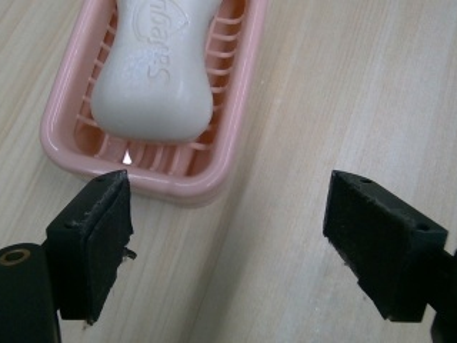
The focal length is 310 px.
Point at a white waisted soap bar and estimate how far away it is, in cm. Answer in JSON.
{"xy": [152, 93], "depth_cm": 11.8}
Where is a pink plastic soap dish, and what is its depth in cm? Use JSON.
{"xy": [179, 166], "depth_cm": 15.5}
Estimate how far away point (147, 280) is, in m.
0.150
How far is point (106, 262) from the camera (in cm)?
7.7
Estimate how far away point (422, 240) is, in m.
0.066
